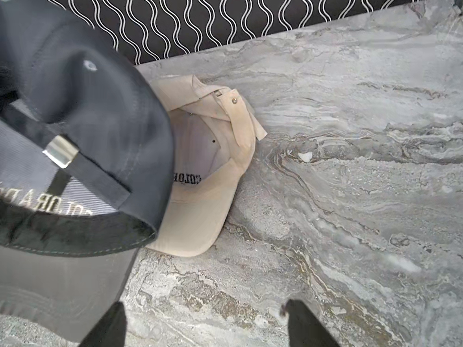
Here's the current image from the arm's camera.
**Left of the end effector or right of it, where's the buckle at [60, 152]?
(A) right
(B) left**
B

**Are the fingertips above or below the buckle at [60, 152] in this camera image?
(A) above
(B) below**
B

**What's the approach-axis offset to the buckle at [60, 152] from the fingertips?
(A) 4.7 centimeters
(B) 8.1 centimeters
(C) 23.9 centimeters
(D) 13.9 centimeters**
D

